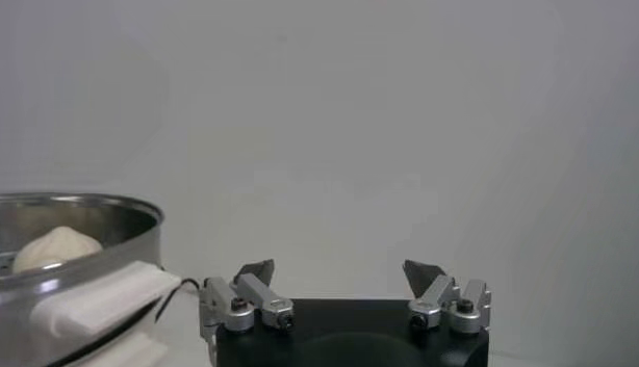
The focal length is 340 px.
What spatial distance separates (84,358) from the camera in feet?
0.783

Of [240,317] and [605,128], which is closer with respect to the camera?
[240,317]

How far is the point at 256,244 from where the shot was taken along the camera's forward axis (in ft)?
1.962

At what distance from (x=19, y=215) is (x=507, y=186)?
626 mm

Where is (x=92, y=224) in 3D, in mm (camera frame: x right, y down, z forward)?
(-277, 49, 415)

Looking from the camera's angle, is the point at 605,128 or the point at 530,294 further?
the point at 530,294

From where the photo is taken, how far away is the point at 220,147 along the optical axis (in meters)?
0.592

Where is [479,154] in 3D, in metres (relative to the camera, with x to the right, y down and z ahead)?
(0.224, -0.041, 0.474)

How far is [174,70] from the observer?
599mm

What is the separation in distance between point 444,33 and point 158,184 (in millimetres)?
546

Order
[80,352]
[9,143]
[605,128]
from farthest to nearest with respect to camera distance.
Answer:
[9,143]
[605,128]
[80,352]

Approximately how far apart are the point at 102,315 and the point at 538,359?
0.566 metres

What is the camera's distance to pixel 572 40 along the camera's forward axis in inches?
16.69

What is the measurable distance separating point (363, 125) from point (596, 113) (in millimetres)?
301

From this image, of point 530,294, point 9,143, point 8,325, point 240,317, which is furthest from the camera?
point 9,143

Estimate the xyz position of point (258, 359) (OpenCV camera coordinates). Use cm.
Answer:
(-2.2, 6.4, 12.3)

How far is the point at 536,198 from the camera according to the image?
46.1 centimetres

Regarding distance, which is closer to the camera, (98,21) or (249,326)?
(249,326)

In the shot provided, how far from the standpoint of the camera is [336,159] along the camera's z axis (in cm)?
53.5

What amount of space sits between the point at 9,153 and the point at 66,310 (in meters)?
0.751

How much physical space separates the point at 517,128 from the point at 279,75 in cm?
35.7

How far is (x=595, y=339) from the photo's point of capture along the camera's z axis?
466 mm

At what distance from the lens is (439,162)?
1.611ft
